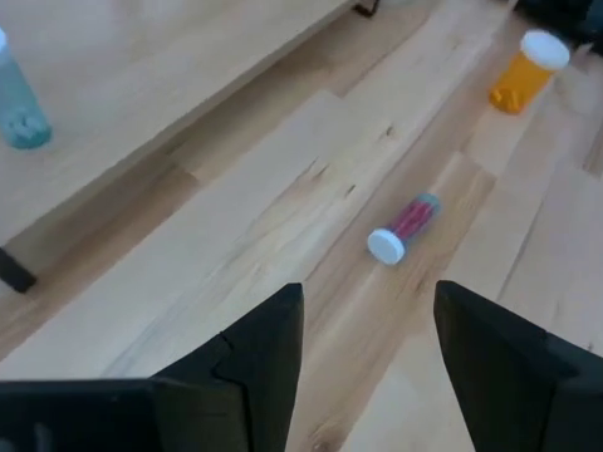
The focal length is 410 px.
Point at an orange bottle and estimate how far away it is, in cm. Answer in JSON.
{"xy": [544, 57], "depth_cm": 36.0}
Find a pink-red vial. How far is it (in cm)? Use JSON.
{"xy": [387, 240], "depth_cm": 27.8}
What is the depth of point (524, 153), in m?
0.388
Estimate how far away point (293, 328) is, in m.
0.088
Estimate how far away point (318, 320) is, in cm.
26.4
